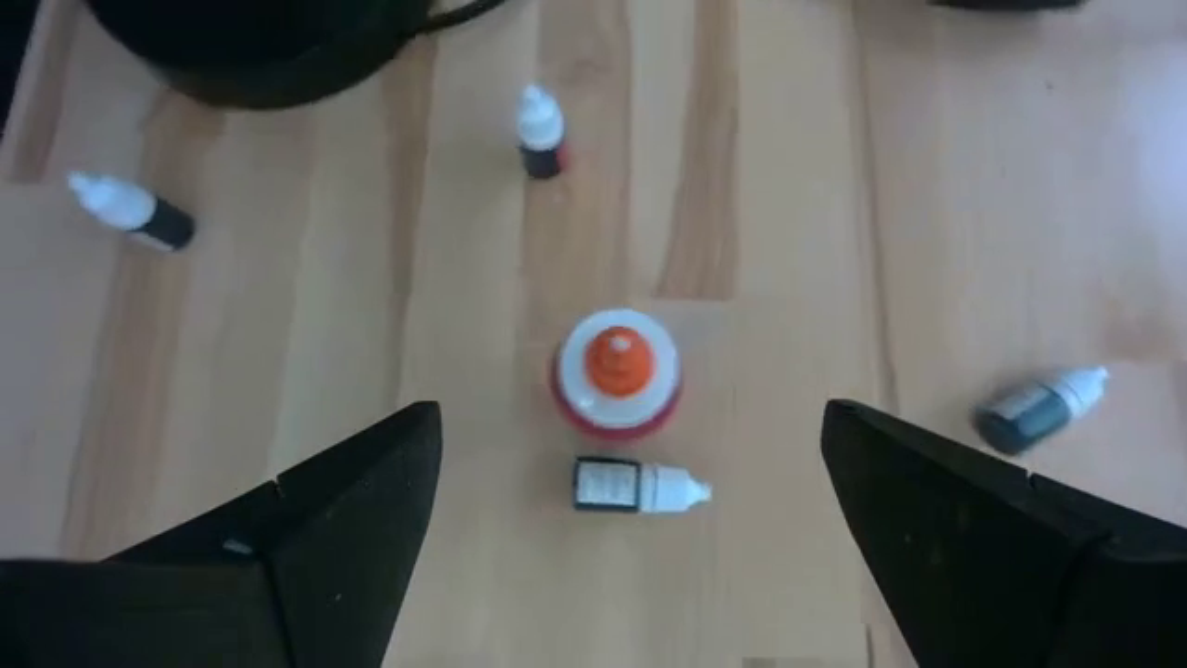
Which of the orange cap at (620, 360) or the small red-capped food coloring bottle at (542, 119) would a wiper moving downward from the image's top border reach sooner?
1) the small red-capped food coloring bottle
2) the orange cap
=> 1
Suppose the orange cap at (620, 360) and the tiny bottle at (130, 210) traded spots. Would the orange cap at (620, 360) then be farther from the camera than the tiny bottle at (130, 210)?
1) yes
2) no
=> 1
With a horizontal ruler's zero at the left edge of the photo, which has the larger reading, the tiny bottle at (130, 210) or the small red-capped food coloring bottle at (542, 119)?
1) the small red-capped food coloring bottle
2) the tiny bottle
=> 1
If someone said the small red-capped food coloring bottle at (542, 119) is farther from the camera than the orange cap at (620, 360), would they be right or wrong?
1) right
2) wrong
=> 1
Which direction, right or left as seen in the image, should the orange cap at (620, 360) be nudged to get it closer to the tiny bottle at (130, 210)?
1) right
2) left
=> 2
